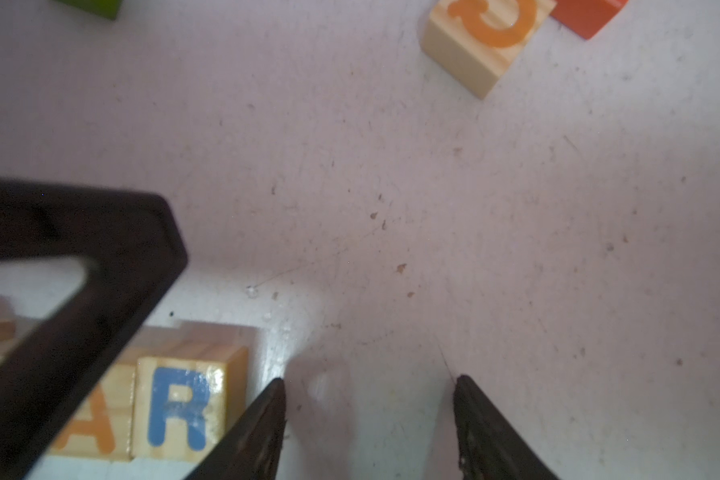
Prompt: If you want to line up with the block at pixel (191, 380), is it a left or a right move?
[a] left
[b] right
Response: a

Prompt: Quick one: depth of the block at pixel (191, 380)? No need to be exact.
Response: 4 inches.

